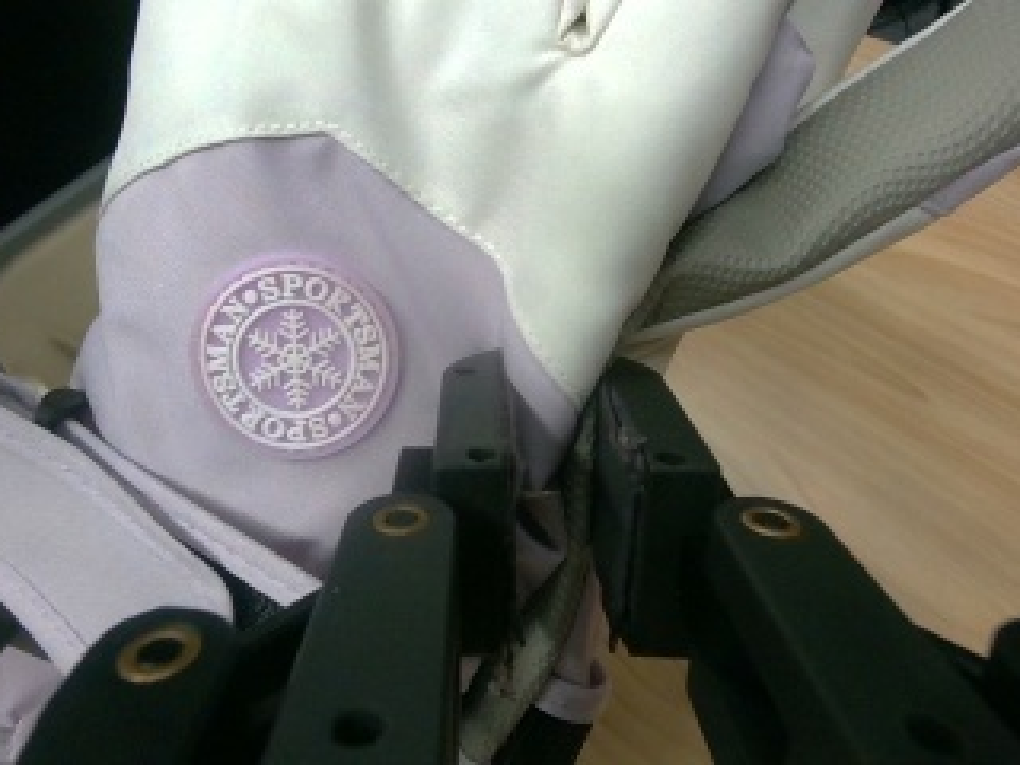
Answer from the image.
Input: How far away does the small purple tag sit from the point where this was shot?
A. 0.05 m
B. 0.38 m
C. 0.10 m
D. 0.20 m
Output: C
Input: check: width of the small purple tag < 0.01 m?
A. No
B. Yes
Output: A
